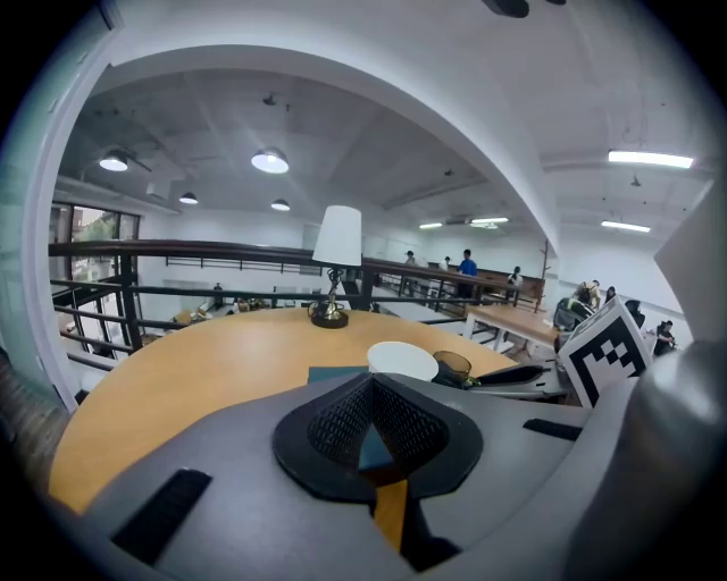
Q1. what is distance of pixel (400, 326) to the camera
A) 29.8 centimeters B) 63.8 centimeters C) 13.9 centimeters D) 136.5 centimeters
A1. B

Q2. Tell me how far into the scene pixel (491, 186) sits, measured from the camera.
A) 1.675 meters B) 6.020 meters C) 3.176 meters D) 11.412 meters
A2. C

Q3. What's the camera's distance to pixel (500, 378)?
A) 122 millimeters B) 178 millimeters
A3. B

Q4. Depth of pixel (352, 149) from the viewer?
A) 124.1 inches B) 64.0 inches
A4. A

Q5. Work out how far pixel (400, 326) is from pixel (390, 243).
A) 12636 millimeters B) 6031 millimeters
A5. B

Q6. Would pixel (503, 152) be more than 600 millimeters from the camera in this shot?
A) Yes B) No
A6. A

